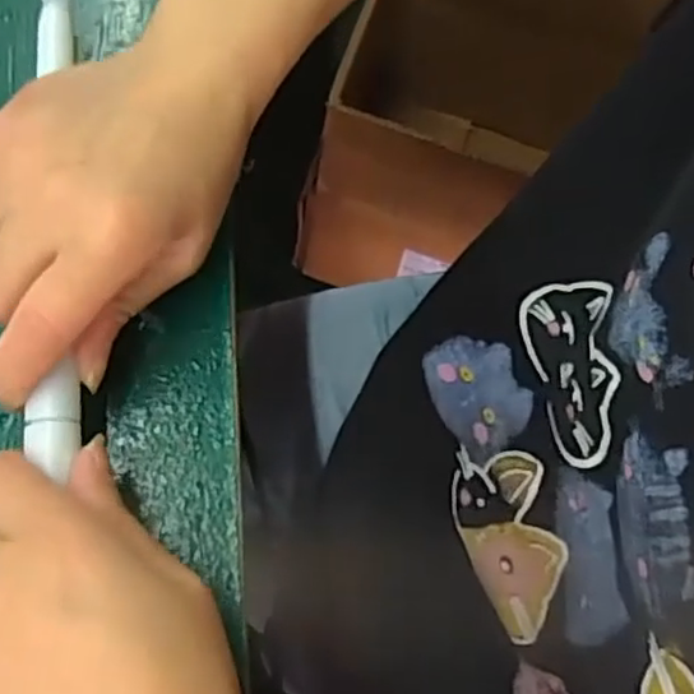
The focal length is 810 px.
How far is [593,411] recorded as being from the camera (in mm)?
336

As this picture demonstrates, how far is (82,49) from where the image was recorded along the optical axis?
0.32 metres

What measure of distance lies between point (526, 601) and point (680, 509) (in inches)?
5.34

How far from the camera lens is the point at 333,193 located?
36.38 inches

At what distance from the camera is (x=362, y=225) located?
3.138 ft

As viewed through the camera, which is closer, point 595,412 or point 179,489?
point 179,489

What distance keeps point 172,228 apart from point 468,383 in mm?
223

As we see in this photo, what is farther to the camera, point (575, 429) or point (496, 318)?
point (496, 318)

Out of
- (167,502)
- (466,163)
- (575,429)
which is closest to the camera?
(167,502)

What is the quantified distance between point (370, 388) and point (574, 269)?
16.0 cm

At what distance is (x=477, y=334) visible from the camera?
0.41 m

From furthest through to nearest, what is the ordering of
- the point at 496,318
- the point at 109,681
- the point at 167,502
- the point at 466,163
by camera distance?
the point at 466,163 → the point at 496,318 → the point at 167,502 → the point at 109,681

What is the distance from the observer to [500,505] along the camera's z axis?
0.41 m

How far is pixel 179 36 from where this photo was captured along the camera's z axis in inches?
10.00

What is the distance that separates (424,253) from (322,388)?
51.0 centimetres

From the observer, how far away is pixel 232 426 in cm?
27.5

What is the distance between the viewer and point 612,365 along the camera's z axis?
317mm

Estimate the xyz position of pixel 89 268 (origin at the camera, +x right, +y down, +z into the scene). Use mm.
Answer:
(-73, -22, 220)

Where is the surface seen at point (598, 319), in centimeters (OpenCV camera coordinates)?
(9.8, -1.2, 33.6)

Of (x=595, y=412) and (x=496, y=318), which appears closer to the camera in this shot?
(x=595, y=412)

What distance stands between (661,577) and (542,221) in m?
0.15

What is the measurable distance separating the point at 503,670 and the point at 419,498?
0.09 m

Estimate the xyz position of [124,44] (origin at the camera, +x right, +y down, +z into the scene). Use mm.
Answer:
(-93, -127, 321)
